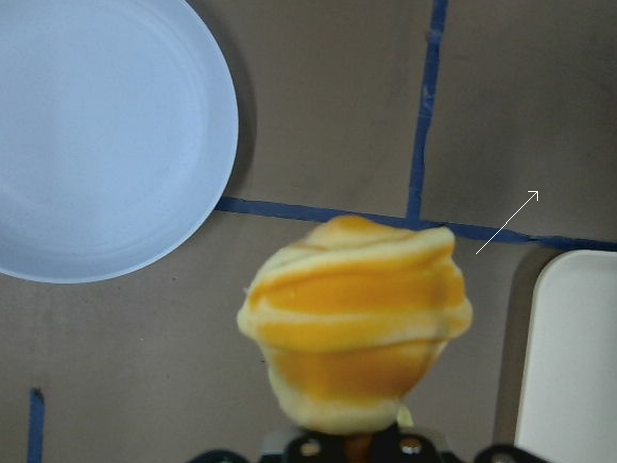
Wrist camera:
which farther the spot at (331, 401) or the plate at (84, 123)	The plate at (84, 123).
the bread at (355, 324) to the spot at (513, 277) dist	287 mm.
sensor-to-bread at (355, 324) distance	111 mm.
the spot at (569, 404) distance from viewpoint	374 mm.
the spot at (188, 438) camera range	355 mm.
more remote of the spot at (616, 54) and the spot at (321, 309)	The spot at (616, 54).
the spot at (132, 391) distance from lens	348 mm.
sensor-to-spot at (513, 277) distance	361 mm.
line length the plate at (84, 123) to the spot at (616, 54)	374 mm.
